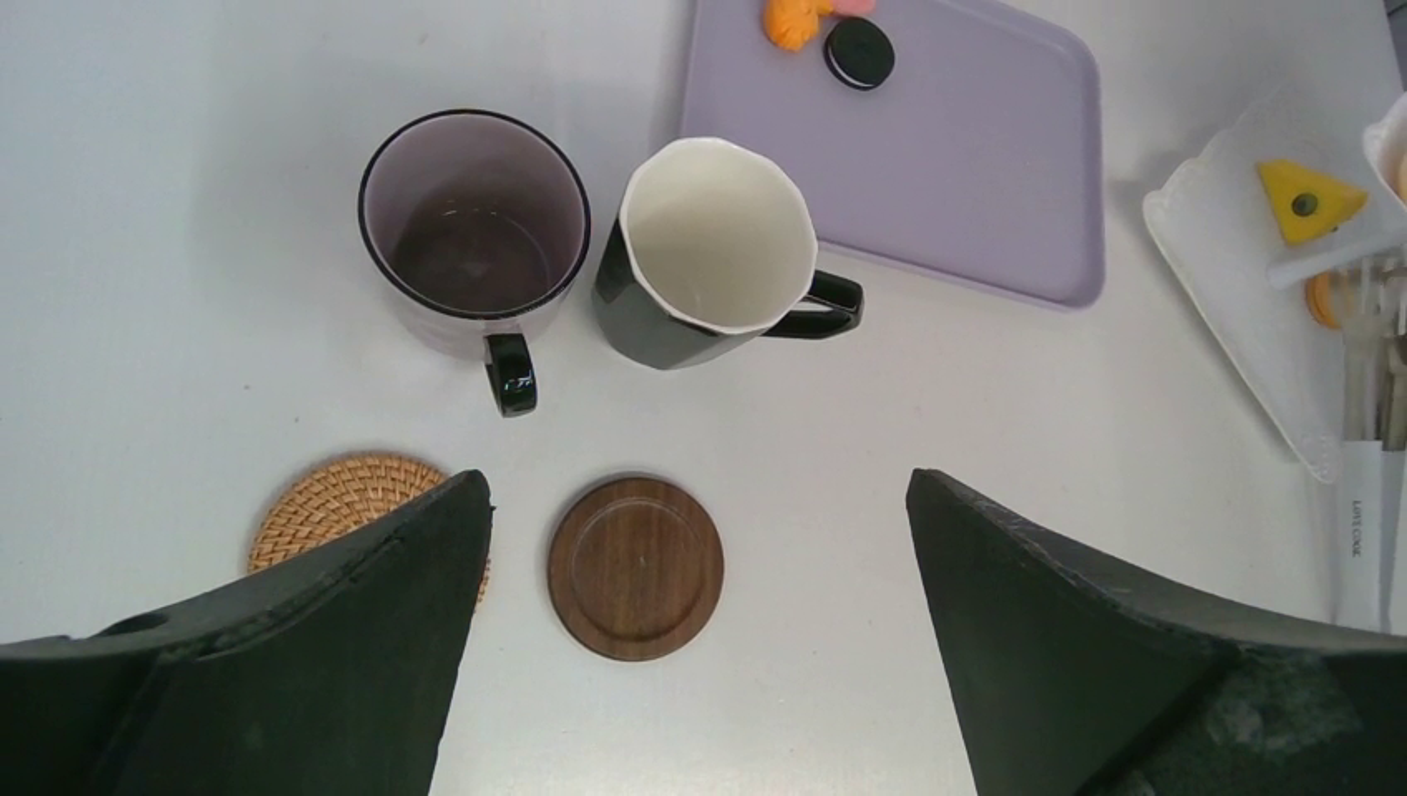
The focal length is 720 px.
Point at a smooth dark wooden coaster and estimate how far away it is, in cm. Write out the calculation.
Pixel: (637, 548)
Endpoints: (635, 478), (635, 660)
Size in pixels = 660 - 478 = 182 px
Actual size ~ 8.9 cm
Depth = focal length * actual size / size in pixels = 720 * 8.9 / 182 = 35.2 cm
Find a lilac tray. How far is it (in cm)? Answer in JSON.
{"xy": [939, 165], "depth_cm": 46.9}
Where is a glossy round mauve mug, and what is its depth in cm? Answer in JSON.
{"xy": [472, 206], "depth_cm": 35.4}
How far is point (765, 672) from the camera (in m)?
0.373
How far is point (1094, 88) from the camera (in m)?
0.522
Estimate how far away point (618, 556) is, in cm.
35.4
